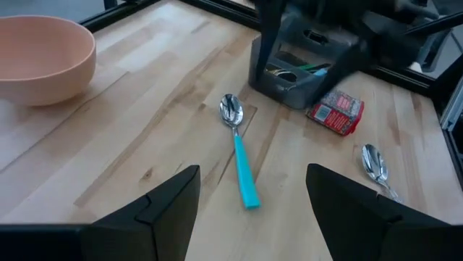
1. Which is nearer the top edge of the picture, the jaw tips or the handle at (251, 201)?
The jaw tips
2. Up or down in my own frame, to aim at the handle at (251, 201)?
Down
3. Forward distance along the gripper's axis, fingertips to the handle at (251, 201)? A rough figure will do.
140 mm
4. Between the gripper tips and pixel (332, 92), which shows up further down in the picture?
The gripper tips
